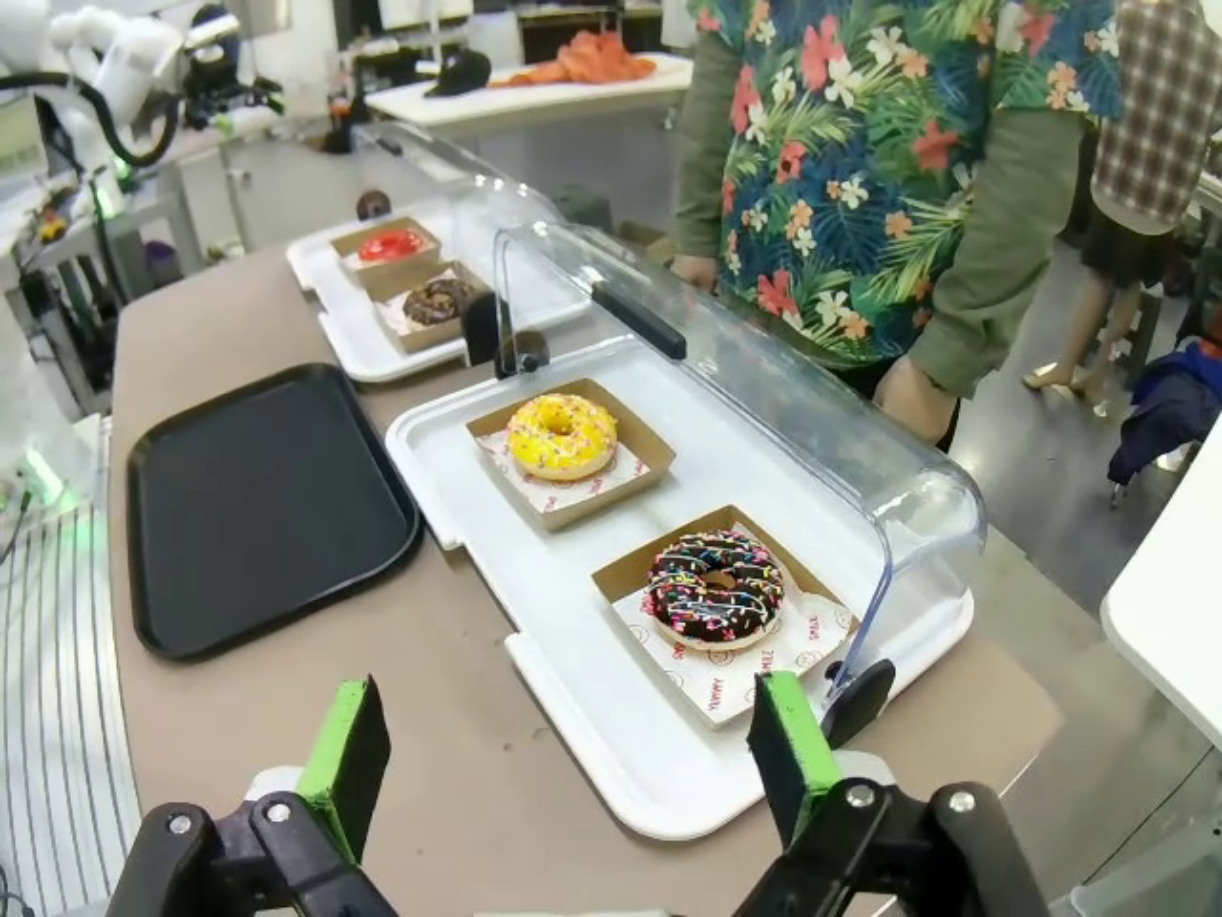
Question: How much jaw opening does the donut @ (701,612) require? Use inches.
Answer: 3.5 in

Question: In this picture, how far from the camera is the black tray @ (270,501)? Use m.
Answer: 0.577 m

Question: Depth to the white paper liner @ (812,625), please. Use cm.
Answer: 44.3 cm

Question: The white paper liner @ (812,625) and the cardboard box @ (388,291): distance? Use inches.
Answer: 26.8 in

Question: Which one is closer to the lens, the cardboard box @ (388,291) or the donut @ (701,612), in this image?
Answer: The donut

